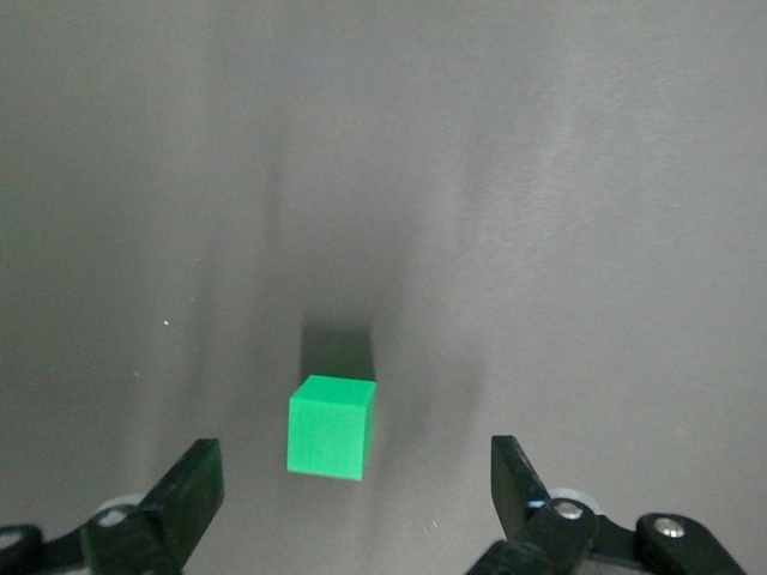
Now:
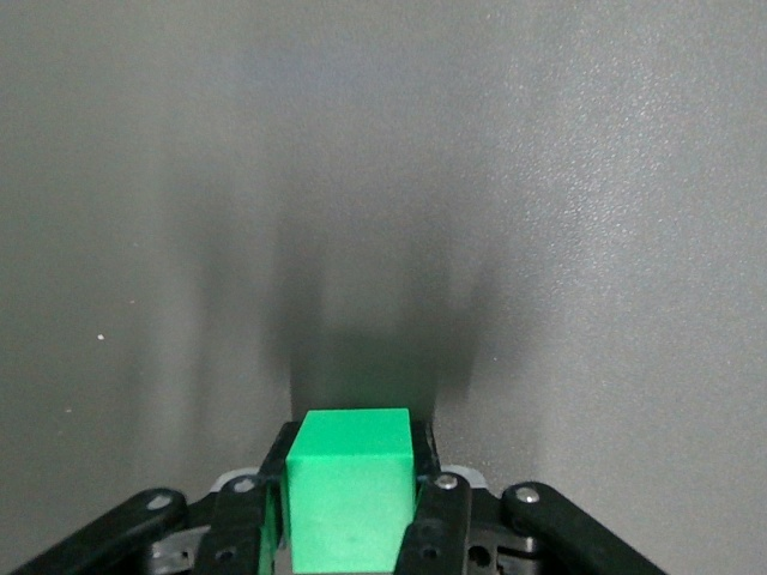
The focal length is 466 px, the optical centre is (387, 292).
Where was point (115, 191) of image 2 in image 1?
[182, 220]
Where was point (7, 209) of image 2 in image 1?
[100, 229]
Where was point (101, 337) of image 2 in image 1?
[166, 322]
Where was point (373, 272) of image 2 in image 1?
[363, 285]
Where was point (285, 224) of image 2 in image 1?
[304, 250]
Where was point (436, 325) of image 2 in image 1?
[404, 321]
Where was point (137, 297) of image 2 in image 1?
[195, 296]
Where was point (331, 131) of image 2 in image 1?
[338, 189]
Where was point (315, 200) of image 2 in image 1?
[326, 235]
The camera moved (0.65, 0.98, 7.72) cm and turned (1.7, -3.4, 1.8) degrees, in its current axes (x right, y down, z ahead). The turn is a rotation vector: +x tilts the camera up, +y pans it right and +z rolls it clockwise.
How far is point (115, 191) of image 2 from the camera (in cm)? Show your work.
Match in image 1: (182, 220)
Lens distortion: small
Corrected for the turn = (182, 220) rotated by (-1.7, 3.4, -1.8) degrees = (213, 241)
Disparity in x = 213 − 115 = 98 px
Pixels from centre = 213 − 387 = -174 px
Depth = (focal length × move right − pixels from centre × move ahead) ÷ disparity = (466 × 0.65 − (-174) × 7.72) ÷ 98 = (302.9 − (-1343.28)) ÷ 98 = 1646.18 ÷ 98 = 16.8 cm
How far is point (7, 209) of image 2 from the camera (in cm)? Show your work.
Match in image 1: (100, 229)
Lens distortion: small
Corrected for the turn = (100, 229) rotated by (-1.7, 3.4, -1.8) degrees = (136, 253)
Disparity in x = 136 − 7 = 129 px
Pixels from centre = 136 − 387 = -251 px
Depth = (focal length × move right − pixels from centre × move ahead) ÷ disparity = (466 × 0.65 − (-251) × 7.72) ÷ 129 = (302.9 − (-1937.72)) ÷ 129 = 2240.62 ÷ 129 = 17.4 cm
